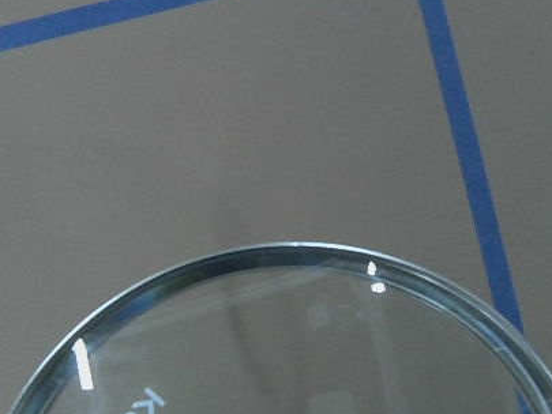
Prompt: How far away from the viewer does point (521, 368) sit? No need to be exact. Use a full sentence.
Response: The z-distance from the camera to point (521, 368) is 7 inches.

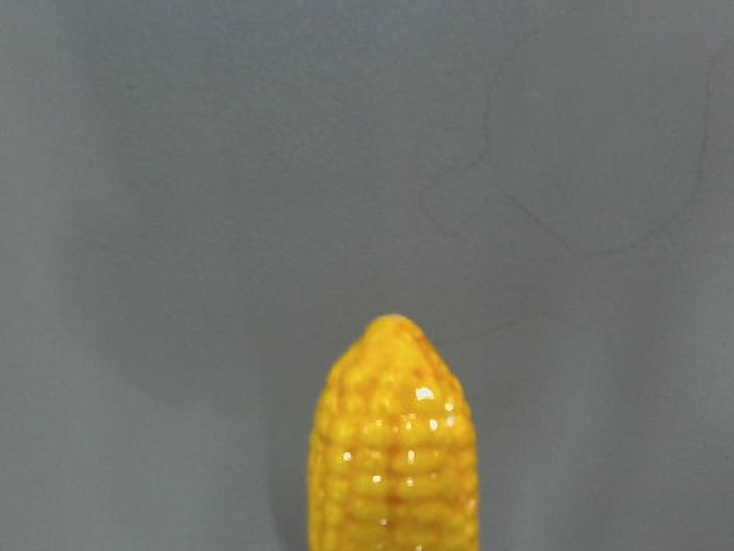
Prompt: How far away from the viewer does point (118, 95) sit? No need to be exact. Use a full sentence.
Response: The z-distance from the camera to point (118, 95) is 7 inches.

